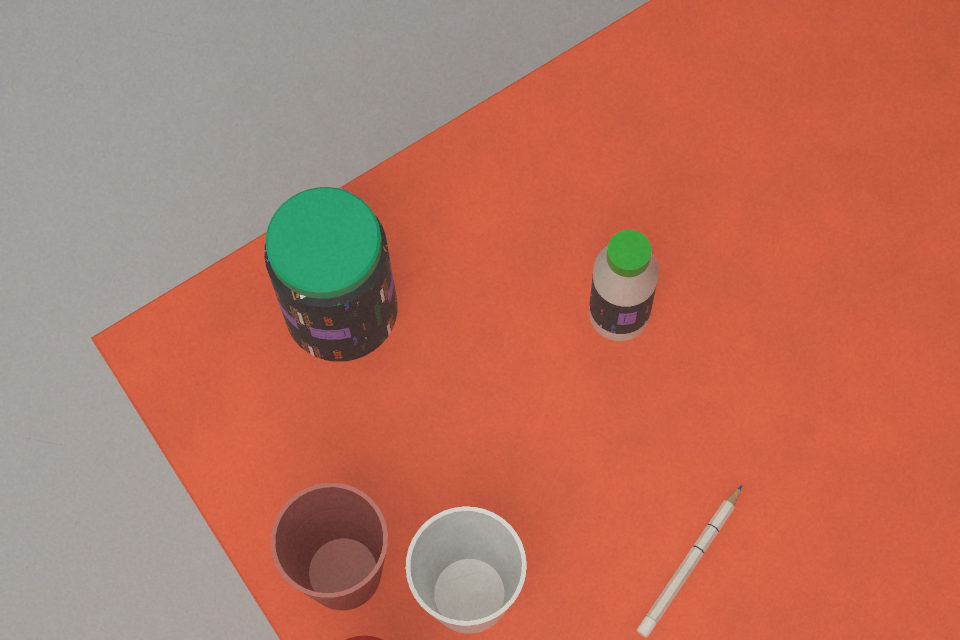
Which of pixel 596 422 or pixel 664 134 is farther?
pixel 664 134

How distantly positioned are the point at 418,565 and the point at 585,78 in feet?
1.404

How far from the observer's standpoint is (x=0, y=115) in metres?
2.037

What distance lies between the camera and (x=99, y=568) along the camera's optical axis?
1.839 metres

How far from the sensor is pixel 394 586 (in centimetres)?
120.9

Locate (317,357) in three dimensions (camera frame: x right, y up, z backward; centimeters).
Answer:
(-12.0, -2.8, -126.5)

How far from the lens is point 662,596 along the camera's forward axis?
3.920 ft

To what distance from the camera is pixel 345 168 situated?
2.004 m

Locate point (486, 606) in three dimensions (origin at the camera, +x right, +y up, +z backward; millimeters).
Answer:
(5, -201, -1199)

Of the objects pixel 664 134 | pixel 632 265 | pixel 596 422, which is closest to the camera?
pixel 632 265

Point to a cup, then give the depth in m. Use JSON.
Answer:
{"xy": [331, 544], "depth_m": 1.217}

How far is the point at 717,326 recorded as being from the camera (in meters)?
1.275

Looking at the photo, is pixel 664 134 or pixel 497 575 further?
pixel 664 134

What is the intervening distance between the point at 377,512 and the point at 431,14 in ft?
3.515

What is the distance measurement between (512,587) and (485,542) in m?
0.039

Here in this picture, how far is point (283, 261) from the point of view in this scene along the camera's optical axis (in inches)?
45.32

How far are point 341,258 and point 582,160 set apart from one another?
25.9cm

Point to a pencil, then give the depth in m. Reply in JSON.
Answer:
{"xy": [688, 565], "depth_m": 1.202}

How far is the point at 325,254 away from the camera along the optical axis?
1152 mm
